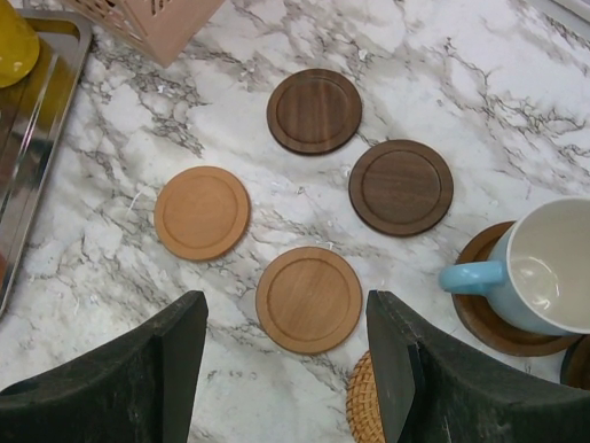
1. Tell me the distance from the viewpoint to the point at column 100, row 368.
Approximately 8.3 centimeters.
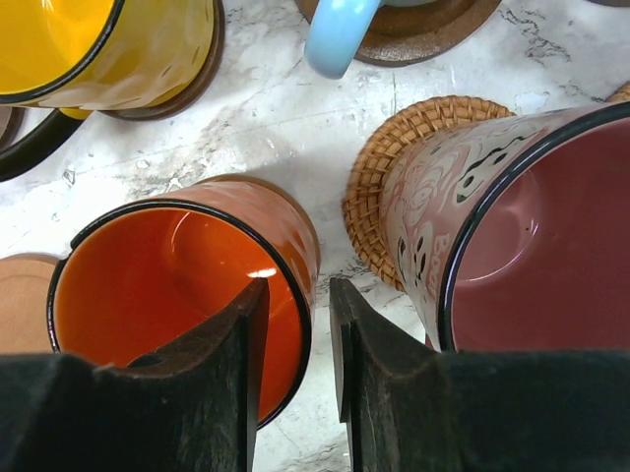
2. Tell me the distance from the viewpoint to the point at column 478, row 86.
Approximately 19.2 centimeters.
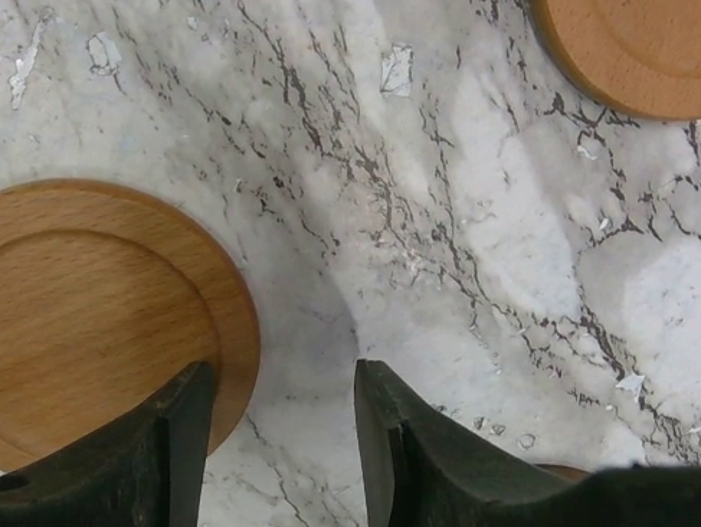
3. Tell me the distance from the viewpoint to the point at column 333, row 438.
Approximately 17.1 centimeters.
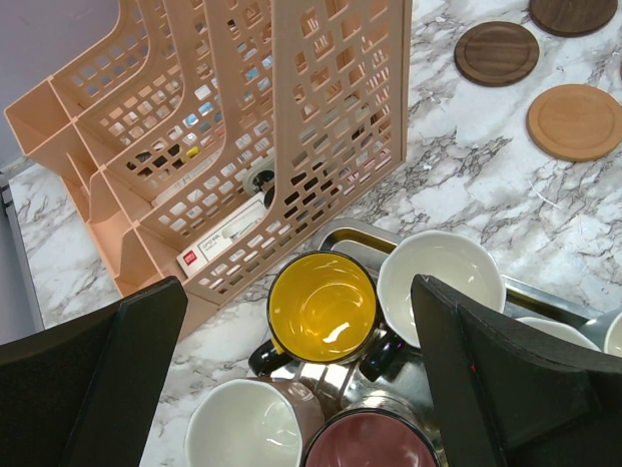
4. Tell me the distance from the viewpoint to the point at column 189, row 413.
Approximately 38.2 centimeters.
